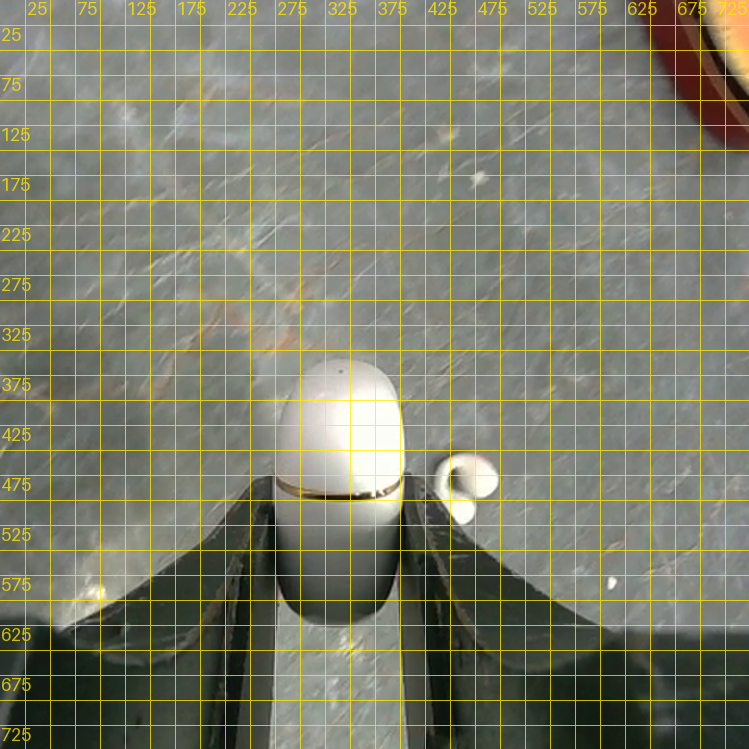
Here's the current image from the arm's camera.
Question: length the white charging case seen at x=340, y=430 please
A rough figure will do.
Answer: Physically, the white charging case seen at x=340, y=430 is about 5 cm in length.

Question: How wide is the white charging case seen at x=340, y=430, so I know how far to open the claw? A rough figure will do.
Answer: The width across the white charging case seen at x=340, y=430 works out to 2 cm.

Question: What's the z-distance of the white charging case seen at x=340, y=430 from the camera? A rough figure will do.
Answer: In camera coordinates, the white charging case seen at x=340, y=430 has a depth of 11 cm.

